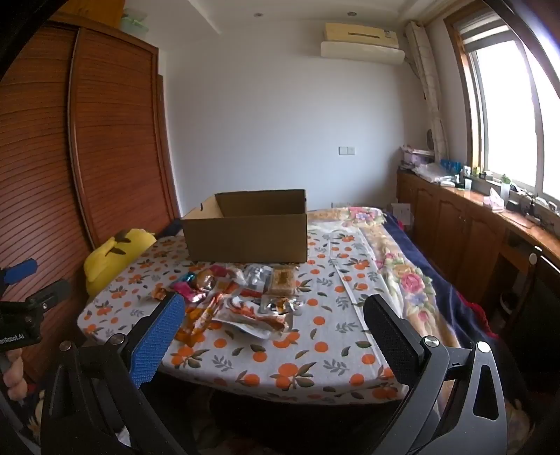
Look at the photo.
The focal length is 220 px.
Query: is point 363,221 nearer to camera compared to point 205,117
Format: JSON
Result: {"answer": true}
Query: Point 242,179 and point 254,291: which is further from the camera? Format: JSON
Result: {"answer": "point 242,179"}
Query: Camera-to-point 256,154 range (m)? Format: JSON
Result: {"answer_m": 2.14}
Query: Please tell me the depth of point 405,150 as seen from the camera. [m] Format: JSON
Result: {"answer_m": 1.82}
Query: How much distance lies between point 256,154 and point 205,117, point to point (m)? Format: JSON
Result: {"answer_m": 0.72}
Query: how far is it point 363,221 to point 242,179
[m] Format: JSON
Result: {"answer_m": 1.39}
